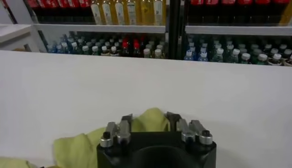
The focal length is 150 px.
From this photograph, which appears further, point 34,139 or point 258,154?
point 34,139

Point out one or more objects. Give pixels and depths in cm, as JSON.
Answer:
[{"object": "shirt", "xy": [78, 146], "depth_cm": 20.5}]

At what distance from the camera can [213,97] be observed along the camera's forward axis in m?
0.26

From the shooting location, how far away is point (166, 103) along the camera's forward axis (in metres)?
0.26

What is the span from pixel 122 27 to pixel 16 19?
66.7 centimetres

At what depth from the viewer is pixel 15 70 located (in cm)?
37.7

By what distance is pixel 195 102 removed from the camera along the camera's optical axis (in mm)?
256

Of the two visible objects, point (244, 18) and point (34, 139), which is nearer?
point (34, 139)

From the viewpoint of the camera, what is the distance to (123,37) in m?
1.04

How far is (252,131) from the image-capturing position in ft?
0.68

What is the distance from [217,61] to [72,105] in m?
0.80

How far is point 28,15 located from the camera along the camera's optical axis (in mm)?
978

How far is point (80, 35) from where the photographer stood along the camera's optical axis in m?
1.13

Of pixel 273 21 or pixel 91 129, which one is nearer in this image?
pixel 91 129

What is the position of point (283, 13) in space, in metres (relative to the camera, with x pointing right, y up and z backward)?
(0.621, 0.327, -0.686)

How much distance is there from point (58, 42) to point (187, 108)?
3.707ft

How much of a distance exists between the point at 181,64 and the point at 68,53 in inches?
37.83

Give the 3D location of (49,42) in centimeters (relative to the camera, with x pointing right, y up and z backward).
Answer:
(-69.6, 30.2, -106.5)
